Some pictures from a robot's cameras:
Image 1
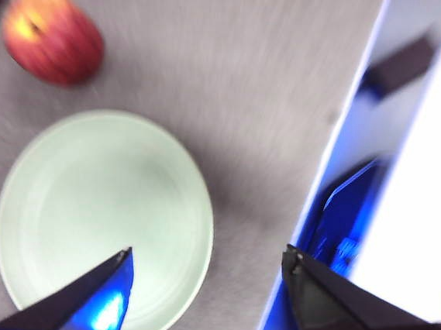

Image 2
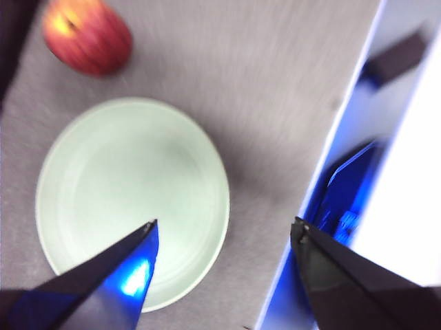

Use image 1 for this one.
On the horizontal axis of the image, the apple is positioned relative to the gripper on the left.
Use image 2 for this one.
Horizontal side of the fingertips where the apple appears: left
